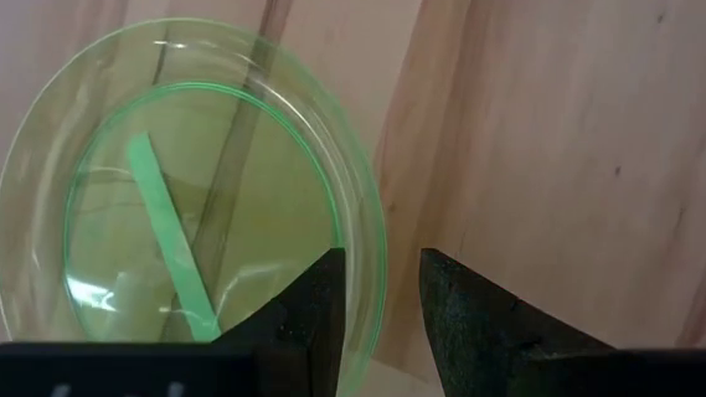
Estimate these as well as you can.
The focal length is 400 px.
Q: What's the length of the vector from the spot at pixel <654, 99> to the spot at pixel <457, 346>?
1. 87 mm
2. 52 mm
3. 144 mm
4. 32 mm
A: 1.
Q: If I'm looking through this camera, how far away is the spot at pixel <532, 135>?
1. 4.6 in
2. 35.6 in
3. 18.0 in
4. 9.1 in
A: 1.
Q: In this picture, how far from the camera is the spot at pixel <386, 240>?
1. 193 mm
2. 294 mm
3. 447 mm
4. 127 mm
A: 4.
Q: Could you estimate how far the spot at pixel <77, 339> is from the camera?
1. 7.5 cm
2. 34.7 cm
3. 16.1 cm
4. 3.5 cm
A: 3.
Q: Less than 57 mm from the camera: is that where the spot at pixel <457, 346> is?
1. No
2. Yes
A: 1.
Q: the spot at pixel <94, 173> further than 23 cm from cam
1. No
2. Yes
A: 1.
